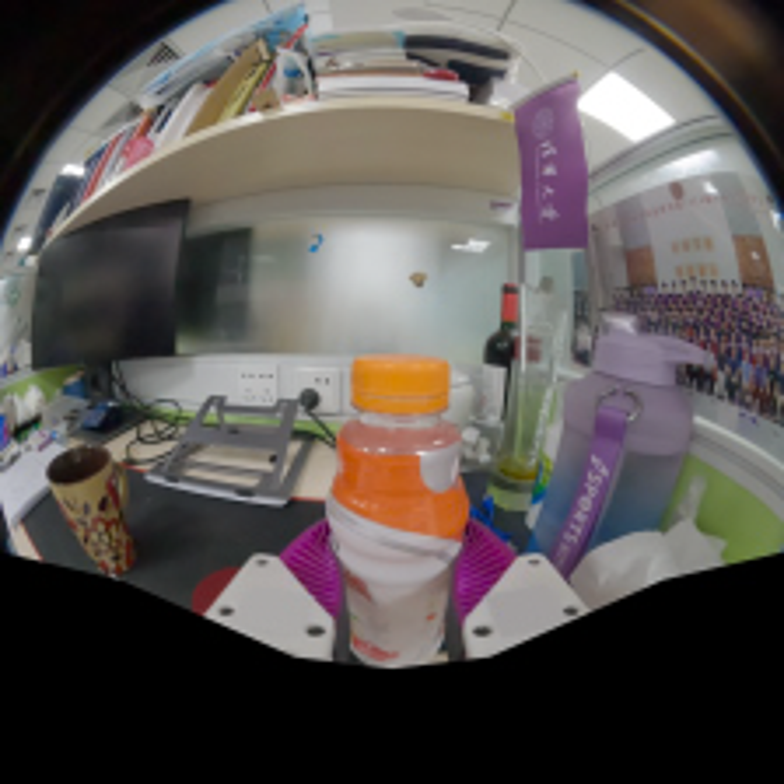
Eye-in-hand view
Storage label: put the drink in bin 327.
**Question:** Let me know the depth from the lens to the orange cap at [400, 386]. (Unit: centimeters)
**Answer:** Approximately 9.4 centimetres.

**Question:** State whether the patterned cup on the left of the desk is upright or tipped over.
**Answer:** The patterned cup is upright.

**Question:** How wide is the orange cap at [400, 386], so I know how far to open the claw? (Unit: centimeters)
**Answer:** roughly 1.7 centimetres

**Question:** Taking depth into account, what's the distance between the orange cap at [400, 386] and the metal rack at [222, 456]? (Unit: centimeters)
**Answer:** Just about 44.5 centimetres.

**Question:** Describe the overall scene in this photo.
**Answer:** A gripper holds a bottle in front of a cluttered office desk with a monitor, a patterned cup, a grey stand and other bottles. A shelf above is loaded with books and papers, and a purple banner hangs beside it. A large group photo is on the right.

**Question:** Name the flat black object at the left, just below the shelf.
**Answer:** It is a computer monitor.

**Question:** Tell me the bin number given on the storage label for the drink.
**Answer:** The drink goes in bin 327.

